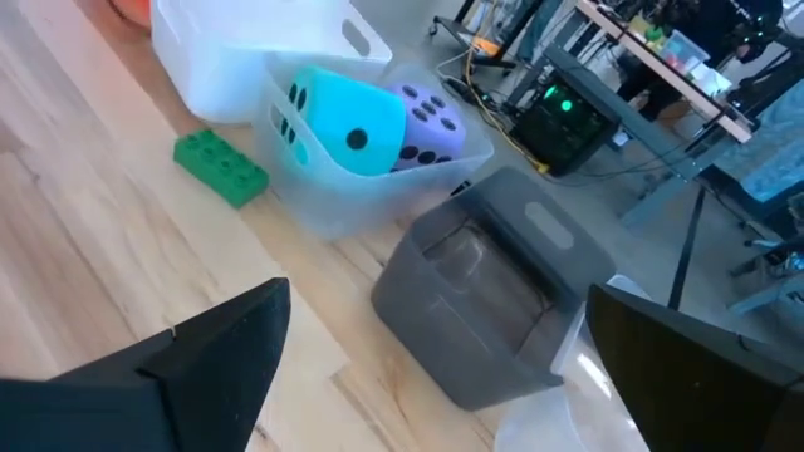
If the green brick @ 205,155 tows the teal die @ 353,113 behind it, which way is the pair heading in the image, right or left?
=> left
If the aim is to nudge the green brick @ 205,155 so it ends up further from the teal die @ 353,113, should the gripper contact the green brick @ 205,155 on its left or right side from the camera's perspective?
=> right
Is the white bin @ 216,37 closer to the image's right edge than to its left edge?
=> no
